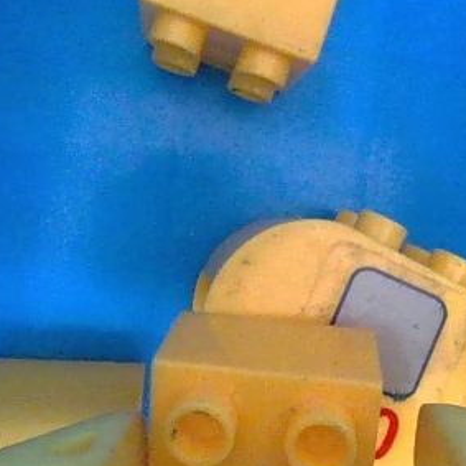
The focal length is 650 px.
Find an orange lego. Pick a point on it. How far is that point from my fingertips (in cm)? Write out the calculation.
Where the fingertips would meet: at (284, 440), depth ≈ 9.3 cm
Orange lego: at (265, 405), depth ≈ 8.4 cm
Ahead = object depth − fingertip depth = 8.4 − 9.3 = -0.9 cm
Right of the fingertips ≈ -0.3 cm
Down from the fingertips ≈ -0.8 cm
Distance = √(ahead² + right² + down²) = √((-0.9)² + (-0.3)² + (-0.8)²) = 1.2 cm
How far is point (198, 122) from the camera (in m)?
0.14
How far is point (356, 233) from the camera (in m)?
0.11
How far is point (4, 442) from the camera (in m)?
0.11
